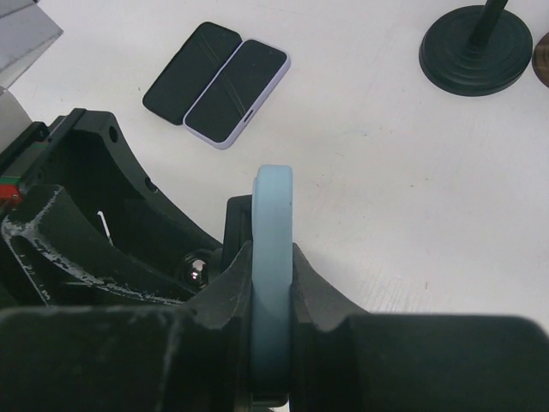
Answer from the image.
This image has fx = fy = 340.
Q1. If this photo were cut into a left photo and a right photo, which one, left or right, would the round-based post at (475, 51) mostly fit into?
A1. right

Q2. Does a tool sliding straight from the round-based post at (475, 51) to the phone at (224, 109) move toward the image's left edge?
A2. yes

